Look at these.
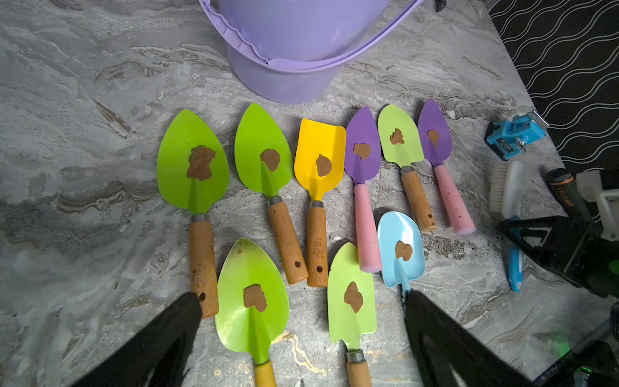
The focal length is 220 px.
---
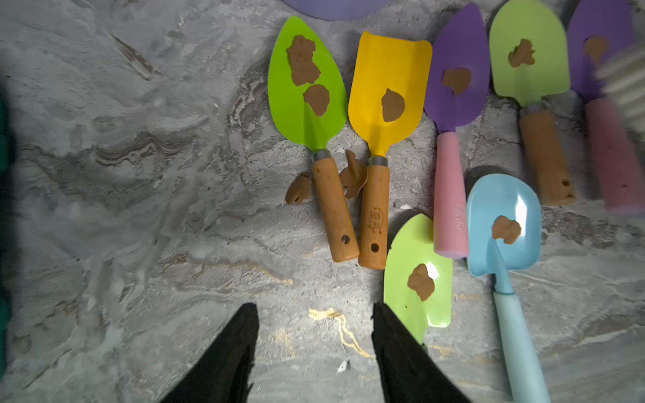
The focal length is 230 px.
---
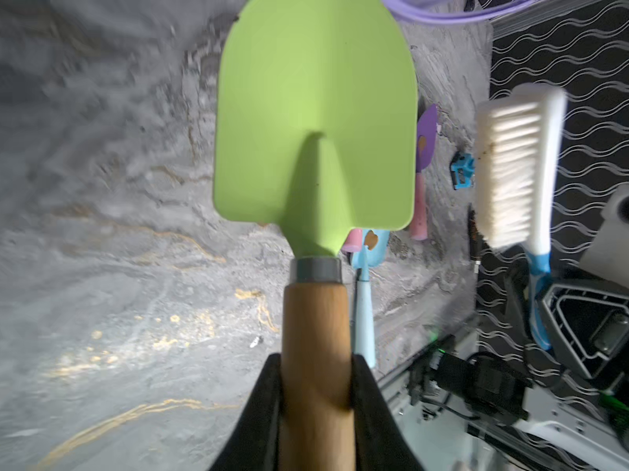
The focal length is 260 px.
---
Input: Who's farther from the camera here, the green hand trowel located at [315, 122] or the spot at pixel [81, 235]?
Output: spot at pixel [81, 235]
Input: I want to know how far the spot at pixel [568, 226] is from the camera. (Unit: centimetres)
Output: 59.6
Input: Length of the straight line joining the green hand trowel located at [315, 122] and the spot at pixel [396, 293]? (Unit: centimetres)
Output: 37.7
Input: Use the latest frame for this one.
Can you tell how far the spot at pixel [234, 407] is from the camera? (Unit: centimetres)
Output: 25.2
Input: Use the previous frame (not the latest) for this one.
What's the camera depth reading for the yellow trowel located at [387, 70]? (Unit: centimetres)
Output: 20.7
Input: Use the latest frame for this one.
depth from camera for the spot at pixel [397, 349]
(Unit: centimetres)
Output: 44.1
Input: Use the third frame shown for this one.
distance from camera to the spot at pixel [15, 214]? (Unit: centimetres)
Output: 15.0
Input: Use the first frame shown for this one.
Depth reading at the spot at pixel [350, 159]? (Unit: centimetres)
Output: 30.6
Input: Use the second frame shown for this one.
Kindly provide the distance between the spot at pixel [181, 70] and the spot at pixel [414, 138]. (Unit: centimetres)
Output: 22.7
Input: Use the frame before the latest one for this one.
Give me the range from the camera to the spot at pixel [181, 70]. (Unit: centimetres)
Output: 20.9
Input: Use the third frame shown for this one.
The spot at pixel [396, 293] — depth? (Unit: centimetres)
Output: 42.7
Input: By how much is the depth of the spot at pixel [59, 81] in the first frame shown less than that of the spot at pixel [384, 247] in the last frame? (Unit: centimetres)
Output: 14.6
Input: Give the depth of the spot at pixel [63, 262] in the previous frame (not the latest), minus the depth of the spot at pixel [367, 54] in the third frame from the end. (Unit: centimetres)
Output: -19.3
